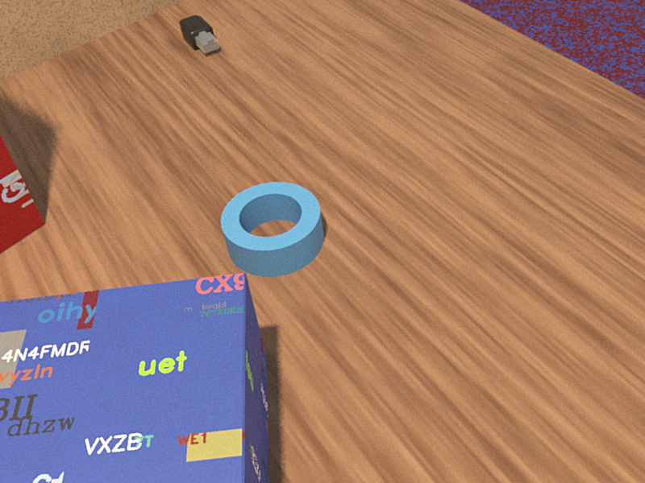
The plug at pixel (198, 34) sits 0.519 m from the camera.
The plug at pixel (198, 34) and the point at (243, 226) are 0.207 m apart.
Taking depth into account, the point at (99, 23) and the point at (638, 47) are 1.450 m apart.
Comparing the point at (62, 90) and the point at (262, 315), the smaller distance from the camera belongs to the point at (262, 315).
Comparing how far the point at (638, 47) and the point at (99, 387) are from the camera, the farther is the point at (638, 47).
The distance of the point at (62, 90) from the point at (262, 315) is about 0.263 m.
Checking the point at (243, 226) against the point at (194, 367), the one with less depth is the point at (194, 367).
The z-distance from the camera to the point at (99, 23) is 0.548 m.
